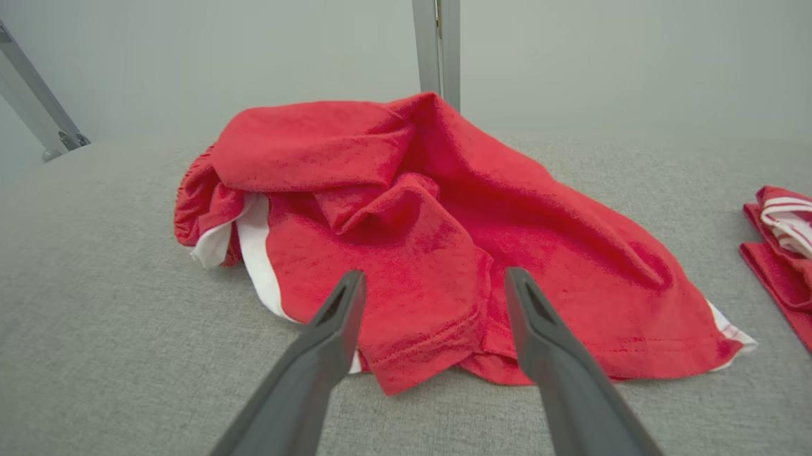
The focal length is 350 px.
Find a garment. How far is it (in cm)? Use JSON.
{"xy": [336, 186], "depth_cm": 18.2}
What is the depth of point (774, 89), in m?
0.53
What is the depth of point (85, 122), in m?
0.89
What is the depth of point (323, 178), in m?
0.18
